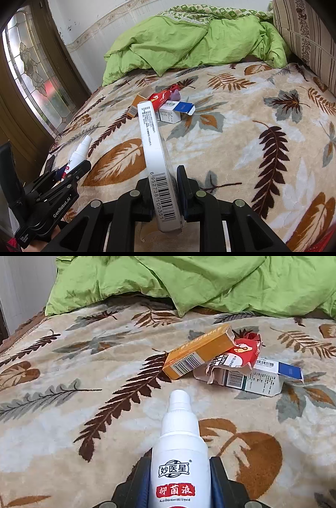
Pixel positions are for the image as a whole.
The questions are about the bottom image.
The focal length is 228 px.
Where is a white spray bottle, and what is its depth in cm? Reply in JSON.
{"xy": [181, 491], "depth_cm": 8.9}
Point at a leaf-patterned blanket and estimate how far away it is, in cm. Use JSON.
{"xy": [33, 418], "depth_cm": 24.6}
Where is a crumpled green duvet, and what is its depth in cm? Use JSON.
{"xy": [210, 264], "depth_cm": 50.7}
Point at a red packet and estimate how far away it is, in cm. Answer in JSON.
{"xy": [240, 353], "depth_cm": 27.1}
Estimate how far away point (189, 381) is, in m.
0.31
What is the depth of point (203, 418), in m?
0.25
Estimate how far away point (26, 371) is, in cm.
34.9
